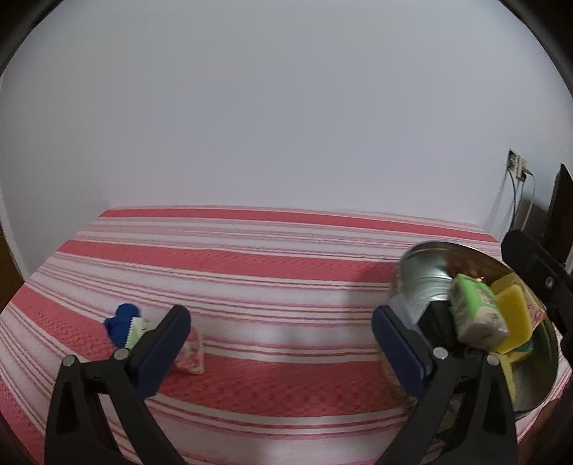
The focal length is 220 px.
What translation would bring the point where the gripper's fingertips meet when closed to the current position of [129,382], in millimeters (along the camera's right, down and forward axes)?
(-49, 10, -83)

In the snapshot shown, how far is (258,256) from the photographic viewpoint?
1.094 ft

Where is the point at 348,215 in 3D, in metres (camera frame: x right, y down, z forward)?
(0.155, -0.067, 0.489)

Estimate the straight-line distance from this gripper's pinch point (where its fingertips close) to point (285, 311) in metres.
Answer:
0.117

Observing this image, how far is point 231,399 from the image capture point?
147mm

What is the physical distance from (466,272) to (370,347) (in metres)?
0.221

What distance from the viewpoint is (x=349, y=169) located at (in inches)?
18.06

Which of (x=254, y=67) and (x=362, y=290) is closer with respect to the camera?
(x=362, y=290)

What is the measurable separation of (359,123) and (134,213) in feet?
1.913

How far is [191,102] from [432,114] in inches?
21.94

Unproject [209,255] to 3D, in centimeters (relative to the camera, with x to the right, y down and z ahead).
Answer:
(-11.2, 1.7, 33.0)

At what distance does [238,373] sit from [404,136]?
54.3 centimetres

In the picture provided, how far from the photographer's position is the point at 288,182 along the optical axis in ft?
1.575

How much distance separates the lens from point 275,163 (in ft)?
1.495

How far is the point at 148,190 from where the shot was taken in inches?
19.02

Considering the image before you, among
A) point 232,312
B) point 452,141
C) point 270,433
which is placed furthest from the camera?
point 452,141

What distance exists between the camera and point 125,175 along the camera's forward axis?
457 mm

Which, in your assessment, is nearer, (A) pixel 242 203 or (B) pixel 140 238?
(B) pixel 140 238

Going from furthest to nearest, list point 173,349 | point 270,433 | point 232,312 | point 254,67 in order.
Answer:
point 254,67 → point 232,312 → point 270,433 → point 173,349

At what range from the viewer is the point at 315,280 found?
288 millimetres

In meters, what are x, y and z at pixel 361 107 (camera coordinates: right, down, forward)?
(0.171, -0.293, 0.379)

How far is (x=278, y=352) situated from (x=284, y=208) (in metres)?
0.363

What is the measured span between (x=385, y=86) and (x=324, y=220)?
1.120 feet

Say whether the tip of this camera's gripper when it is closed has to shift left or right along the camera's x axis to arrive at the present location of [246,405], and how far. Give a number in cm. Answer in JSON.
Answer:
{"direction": "left", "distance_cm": 2.8}

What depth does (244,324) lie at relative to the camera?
22.0cm

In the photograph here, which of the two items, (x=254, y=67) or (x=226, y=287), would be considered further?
(x=254, y=67)

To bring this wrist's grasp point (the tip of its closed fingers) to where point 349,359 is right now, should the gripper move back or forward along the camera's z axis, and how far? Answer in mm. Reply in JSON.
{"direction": "forward", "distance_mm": 55}
